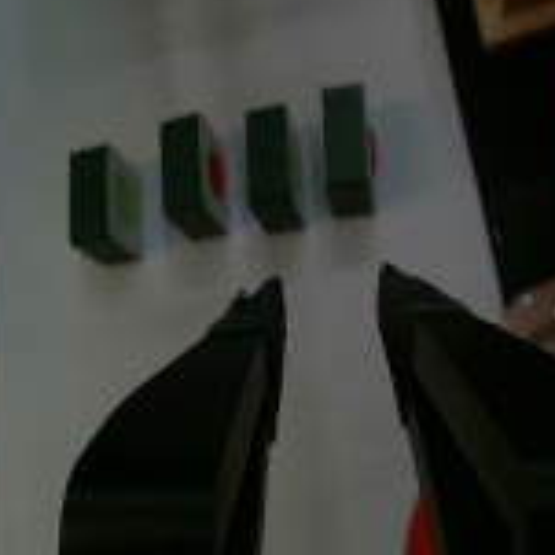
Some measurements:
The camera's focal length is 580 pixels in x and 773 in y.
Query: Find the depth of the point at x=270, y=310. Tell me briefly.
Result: Roughly 122 mm.
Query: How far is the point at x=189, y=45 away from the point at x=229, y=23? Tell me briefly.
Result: Close to 25 mm.
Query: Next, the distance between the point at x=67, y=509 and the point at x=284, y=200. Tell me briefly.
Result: Around 199 mm.
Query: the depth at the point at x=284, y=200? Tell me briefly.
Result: Depth: 264 mm.
